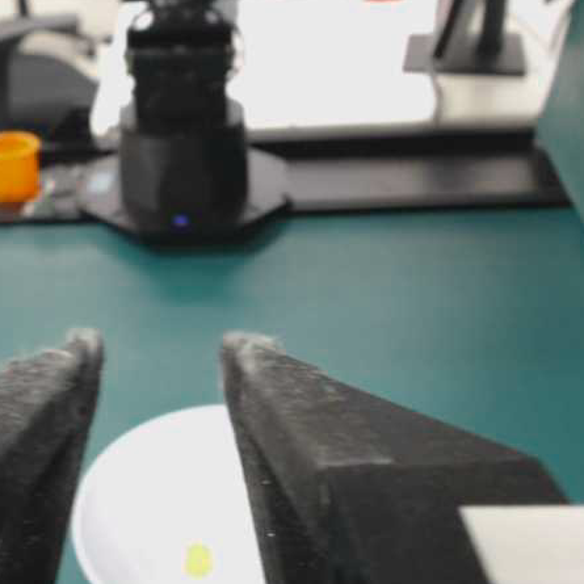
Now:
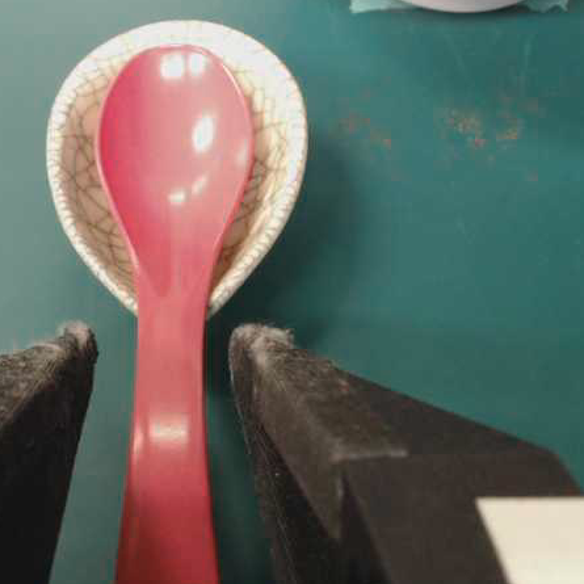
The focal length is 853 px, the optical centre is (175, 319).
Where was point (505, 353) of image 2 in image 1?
out of view
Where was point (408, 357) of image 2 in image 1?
out of view
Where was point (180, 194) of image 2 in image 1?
out of view
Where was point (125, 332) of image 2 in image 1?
out of view
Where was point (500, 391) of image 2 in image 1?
out of view
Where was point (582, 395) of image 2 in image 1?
out of view
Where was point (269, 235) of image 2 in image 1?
out of view
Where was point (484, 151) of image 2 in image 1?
out of view
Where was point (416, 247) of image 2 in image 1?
out of view
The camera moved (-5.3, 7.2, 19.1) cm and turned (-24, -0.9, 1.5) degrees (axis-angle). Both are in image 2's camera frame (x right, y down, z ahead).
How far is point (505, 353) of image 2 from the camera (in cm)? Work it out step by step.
Same point in image 1: out of view, so can't triangulate
Estimated depth ~ 20.0 cm
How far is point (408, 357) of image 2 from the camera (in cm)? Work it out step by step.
Same point in image 1: out of view, so can't triangulate
Estimated depth ~ 20.0 cm
